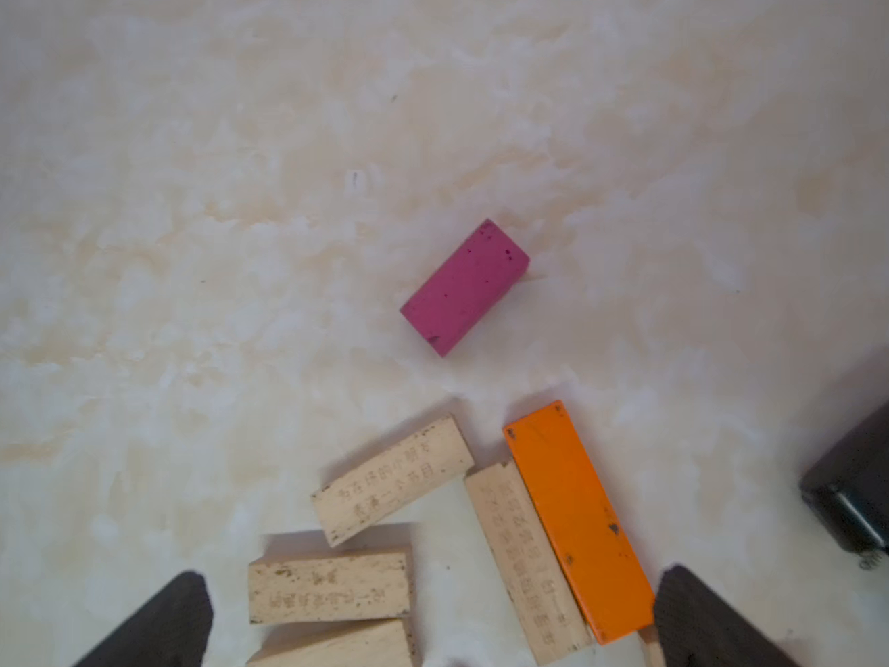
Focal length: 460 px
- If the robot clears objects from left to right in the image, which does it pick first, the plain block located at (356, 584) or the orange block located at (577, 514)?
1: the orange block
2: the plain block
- 2
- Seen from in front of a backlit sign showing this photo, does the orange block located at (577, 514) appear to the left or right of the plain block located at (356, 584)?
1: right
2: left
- 1
